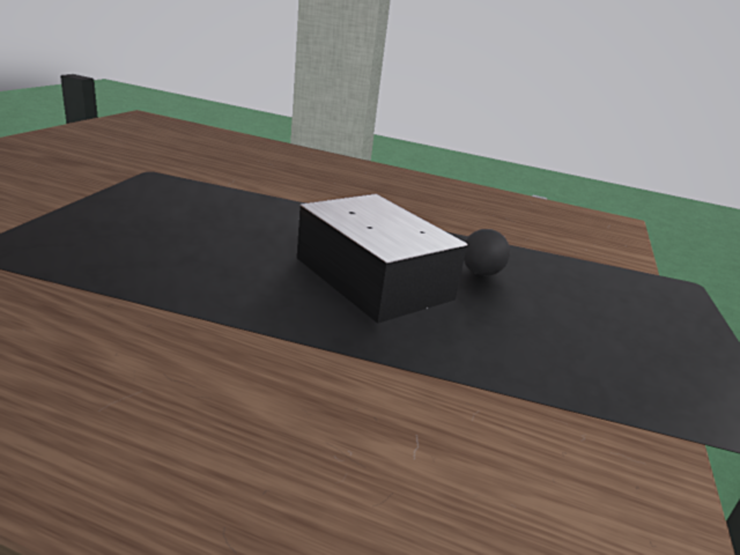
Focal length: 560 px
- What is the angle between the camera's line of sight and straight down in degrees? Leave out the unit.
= 63
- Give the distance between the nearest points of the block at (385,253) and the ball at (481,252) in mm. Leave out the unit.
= 38
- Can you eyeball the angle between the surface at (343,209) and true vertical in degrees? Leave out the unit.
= 89
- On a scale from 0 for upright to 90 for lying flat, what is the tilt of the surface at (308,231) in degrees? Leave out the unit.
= 0
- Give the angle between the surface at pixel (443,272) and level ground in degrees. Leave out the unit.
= 90
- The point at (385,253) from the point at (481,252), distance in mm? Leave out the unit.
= 117
